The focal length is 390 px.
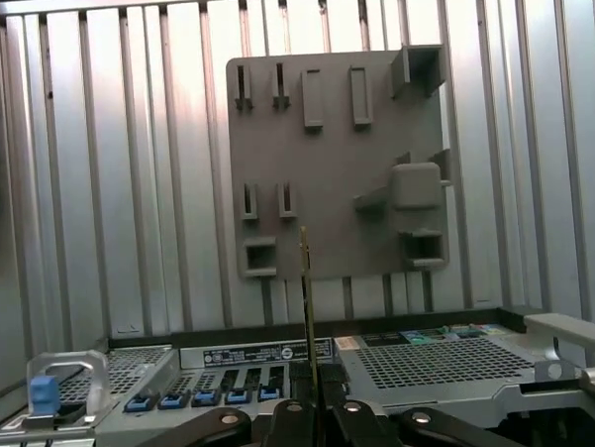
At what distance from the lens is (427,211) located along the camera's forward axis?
0.250 metres

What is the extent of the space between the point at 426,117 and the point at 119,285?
0.342m

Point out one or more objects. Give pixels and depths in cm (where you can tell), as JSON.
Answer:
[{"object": "ram", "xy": [307, 285]}, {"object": "fixture plate", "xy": [332, 136], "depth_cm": 38.2}]

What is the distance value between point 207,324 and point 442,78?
314 mm

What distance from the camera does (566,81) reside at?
15.74 inches

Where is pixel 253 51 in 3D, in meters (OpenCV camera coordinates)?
(-0.043, -0.171, 0.391)

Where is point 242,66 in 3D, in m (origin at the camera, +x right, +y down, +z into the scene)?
(-0.051, -0.143, 0.360)

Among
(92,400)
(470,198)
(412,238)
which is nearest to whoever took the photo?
(92,400)

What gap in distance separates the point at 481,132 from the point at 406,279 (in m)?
0.165

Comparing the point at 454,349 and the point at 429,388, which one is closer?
the point at 429,388

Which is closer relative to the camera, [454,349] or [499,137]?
[454,349]

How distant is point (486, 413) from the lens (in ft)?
0.711

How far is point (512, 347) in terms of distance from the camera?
29.9 cm

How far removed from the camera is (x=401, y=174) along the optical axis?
0.804 ft

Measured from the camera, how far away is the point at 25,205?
37.8 cm

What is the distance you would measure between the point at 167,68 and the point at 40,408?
313mm

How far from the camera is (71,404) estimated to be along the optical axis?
0.237 meters

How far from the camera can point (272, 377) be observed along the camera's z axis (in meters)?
0.329
